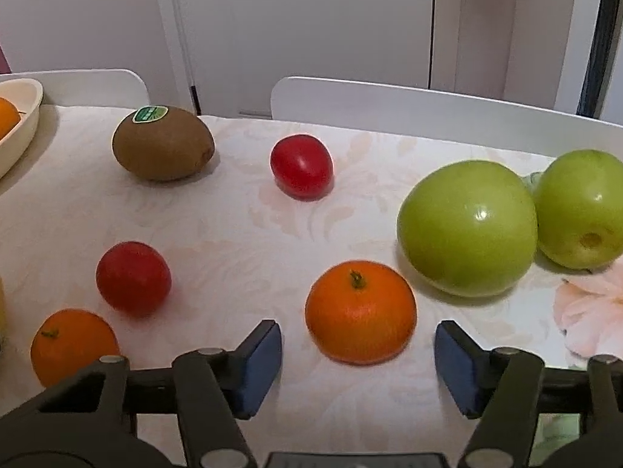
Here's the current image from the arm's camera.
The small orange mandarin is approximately 3.9 centimeters in width.
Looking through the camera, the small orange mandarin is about 14.5 centimeters away.
